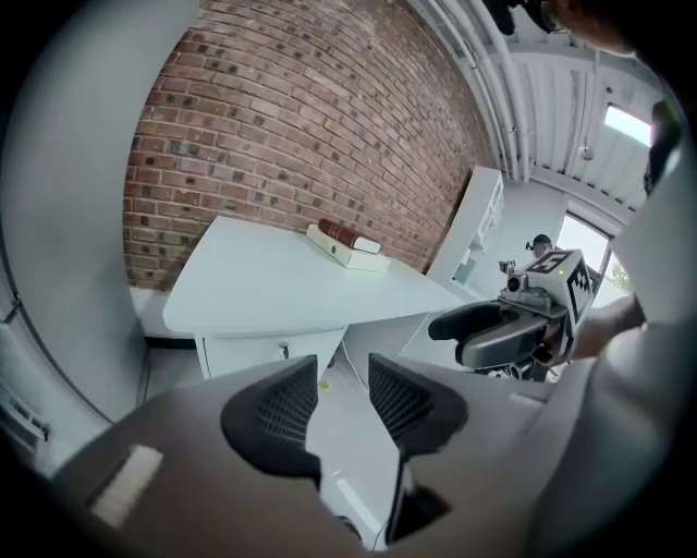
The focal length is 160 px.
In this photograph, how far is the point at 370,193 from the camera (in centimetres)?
87.1

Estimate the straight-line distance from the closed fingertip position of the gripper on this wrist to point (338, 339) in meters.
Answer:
0.326

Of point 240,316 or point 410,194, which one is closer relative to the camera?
point 240,316

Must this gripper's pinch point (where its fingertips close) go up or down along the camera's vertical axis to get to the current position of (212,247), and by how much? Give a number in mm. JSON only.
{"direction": "up", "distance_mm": 116}

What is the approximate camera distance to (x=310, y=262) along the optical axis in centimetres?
47.2

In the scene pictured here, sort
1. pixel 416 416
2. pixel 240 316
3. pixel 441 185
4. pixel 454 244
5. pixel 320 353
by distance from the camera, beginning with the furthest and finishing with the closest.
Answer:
1. pixel 454 244
2. pixel 441 185
3. pixel 320 353
4. pixel 240 316
5. pixel 416 416

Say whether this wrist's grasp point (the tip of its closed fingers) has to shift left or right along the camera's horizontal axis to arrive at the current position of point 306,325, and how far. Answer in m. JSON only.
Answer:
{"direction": "left", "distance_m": 0.062}

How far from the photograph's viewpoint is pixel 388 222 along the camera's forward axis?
105.6 cm

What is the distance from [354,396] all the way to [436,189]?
1.602 metres

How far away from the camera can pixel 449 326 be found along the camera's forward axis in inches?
6.73

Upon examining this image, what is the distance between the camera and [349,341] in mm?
1093

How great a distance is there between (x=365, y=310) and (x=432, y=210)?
4.321 ft

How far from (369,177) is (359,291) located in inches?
27.93

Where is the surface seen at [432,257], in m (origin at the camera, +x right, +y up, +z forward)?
(0.973, 0.191, 1.639)

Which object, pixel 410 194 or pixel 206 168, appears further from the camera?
pixel 410 194

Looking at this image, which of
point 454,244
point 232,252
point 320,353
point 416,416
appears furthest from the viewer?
point 454,244

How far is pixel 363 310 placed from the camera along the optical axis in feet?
1.104

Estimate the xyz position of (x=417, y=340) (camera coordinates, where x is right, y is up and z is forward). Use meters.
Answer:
(0.513, -0.448, 1.026)

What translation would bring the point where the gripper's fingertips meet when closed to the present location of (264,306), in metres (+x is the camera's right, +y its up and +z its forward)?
(-0.124, 0.007, 0.117)

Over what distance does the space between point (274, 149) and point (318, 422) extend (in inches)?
48.77

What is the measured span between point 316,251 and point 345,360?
853mm

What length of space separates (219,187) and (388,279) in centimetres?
75.3

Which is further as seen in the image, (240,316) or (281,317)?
(281,317)

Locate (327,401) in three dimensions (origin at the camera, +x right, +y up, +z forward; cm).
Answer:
(-8.5, -69.0, 76.5)

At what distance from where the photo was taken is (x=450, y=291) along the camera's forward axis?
138.9 centimetres

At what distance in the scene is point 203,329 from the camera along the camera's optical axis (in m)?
0.153

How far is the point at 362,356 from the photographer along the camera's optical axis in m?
0.992
